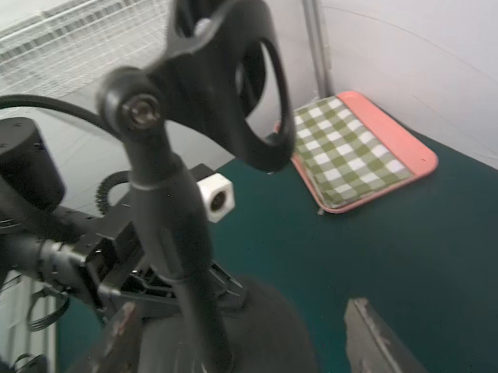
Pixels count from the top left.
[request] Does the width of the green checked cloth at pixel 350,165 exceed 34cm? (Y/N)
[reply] N
